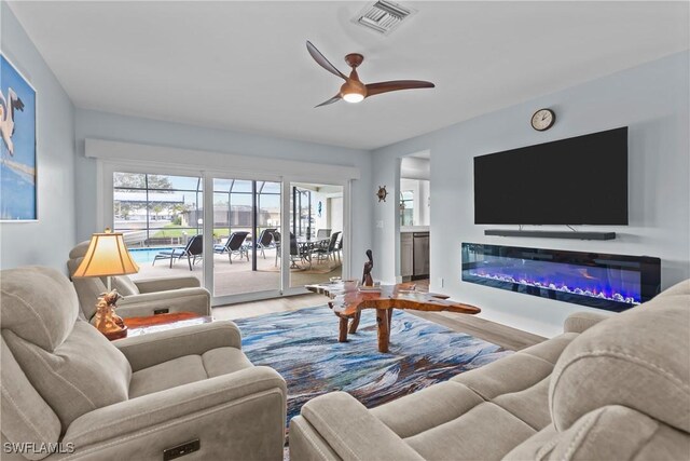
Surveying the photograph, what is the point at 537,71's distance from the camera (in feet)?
9.38

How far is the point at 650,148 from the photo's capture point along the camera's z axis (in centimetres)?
273

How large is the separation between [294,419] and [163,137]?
13.7ft

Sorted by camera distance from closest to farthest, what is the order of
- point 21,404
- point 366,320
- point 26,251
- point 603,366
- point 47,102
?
point 603,366 → point 21,404 → point 26,251 → point 47,102 → point 366,320

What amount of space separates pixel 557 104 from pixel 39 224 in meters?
4.56

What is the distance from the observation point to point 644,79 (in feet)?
9.05

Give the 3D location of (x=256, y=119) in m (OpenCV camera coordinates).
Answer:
(-1.09, -1.36, 4.12)

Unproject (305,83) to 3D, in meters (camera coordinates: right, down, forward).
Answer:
(-0.36, -1.34, 3.05)

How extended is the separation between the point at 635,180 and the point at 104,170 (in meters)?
5.39

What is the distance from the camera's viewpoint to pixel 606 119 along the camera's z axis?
2.98 m

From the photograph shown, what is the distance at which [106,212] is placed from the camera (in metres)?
3.95

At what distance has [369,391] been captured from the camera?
235cm

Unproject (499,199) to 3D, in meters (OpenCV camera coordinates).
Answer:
(1.73, -0.35, 3.75)

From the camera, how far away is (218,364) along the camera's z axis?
1705 millimetres

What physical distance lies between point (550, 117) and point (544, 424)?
10.2 ft

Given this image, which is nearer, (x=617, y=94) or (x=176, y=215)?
(x=617, y=94)

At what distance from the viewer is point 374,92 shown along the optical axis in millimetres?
2555

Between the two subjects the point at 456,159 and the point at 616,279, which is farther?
the point at 456,159

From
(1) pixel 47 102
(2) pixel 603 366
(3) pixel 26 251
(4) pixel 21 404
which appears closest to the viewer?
(2) pixel 603 366

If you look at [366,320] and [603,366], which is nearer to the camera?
[603,366]

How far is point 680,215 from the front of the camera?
258cm

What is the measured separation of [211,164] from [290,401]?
3.28 m

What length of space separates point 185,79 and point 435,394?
10.3ft
